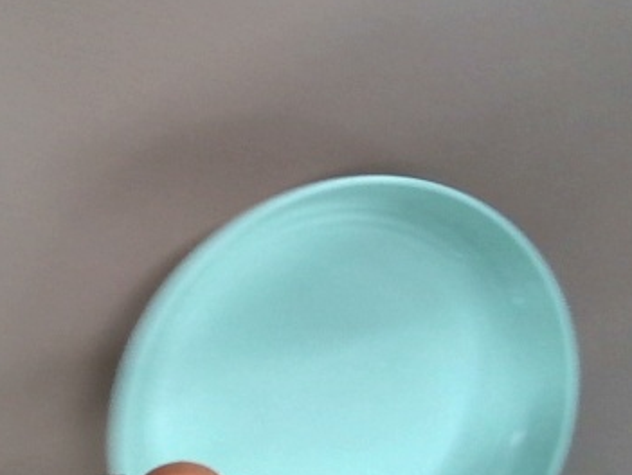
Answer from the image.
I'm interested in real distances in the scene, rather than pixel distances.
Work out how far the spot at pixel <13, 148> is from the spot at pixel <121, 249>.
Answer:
about 2.1 inches
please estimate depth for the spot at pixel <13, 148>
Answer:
about 9.6 inches
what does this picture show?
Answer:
a slightly blurry view of a mint green plate on a plain grey surface, with something small, rounded and brown at the bottom edge.
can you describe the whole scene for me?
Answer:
a mint green plate with a raised rim sits against a plain brownish grey surface, with its bottom edge cut off by the frame. a small rounded reddish brown shape pokes in at the bottom, over the plate. the picture is a bit blurry, and there's a soft shadow to the left of the plate.
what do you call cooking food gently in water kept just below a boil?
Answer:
simmering
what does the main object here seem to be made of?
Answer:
smooth plastic or glazed ceramic
